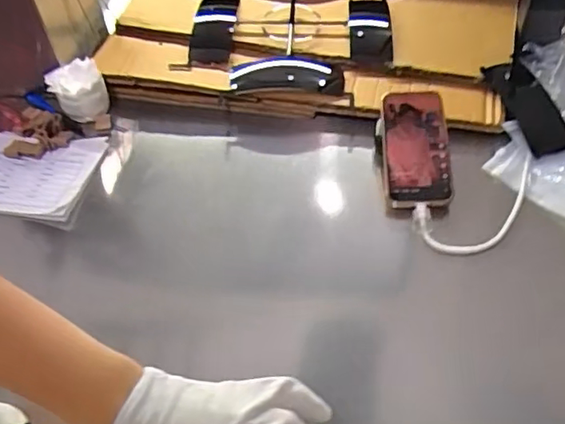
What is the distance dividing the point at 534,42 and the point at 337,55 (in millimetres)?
265

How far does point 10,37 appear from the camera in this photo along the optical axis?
2.483 ft

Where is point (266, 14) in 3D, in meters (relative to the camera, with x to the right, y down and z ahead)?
(-0.023, -0.290, 0.847)

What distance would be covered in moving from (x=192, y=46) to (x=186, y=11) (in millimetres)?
95

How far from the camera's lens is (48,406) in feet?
1.276

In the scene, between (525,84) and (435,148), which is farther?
(525,84)

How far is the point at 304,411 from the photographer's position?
42.3 cm

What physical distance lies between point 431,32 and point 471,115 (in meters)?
0.172

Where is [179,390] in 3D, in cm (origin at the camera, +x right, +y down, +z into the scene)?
(-7.2, 12.4, 40.2)

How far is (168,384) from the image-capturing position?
40.6cm

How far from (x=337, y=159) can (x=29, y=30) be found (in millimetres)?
429

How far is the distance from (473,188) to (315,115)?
0.727 feet

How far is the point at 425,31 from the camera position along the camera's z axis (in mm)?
827

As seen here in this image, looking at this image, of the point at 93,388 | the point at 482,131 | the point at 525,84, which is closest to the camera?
the point at 93,388

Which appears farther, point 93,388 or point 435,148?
point 435,148

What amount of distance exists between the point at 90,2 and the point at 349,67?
1.267 ft

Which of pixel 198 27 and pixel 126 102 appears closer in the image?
pixel 126 102

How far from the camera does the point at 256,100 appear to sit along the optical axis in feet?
2.487

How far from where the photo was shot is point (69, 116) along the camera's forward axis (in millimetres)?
789

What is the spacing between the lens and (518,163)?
684 mm

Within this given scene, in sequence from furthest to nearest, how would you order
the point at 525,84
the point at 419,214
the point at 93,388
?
the point at 525,84 > the point at 419,214 > the point at 93,388

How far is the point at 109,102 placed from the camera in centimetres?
82.5

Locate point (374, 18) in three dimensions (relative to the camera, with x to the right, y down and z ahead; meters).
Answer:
(0.138, -0.291, 0.865)
